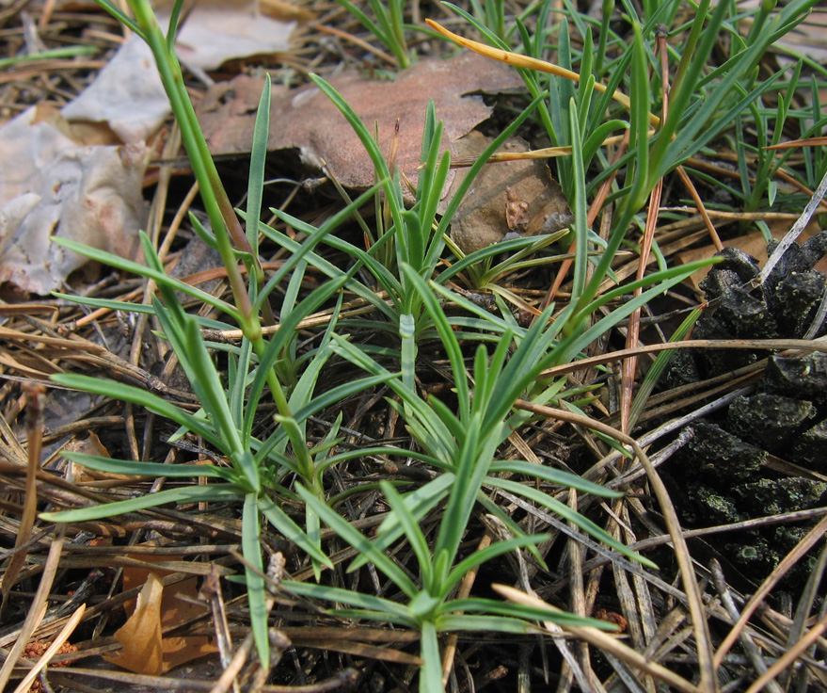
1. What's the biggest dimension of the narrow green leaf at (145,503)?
2.6cm
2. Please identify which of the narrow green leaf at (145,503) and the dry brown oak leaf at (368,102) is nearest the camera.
the narrow green leaf
